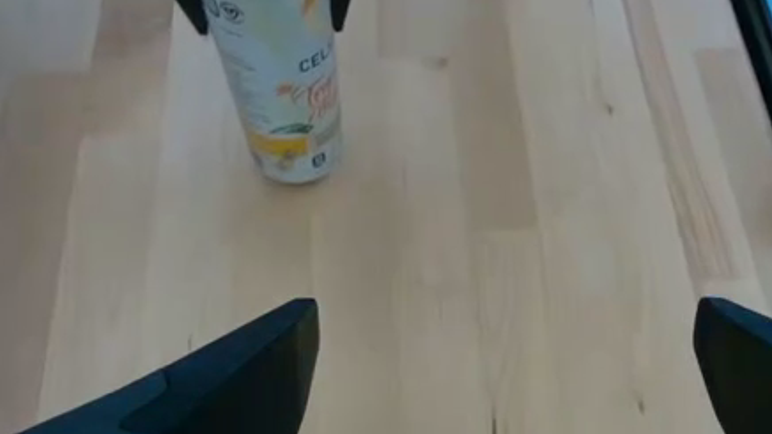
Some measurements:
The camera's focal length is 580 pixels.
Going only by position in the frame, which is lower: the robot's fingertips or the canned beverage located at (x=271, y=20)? The robot's fingertips are lower in the frame.
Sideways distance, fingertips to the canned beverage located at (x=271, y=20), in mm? Close to 85 mm left.
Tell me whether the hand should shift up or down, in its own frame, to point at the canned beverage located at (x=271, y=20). Move up.
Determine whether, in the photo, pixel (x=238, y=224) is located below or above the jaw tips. In the photo, pixel (x=238, y=224) is above the jaw tips.
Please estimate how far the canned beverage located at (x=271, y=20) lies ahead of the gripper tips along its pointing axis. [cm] Roughly 15.8 cm.
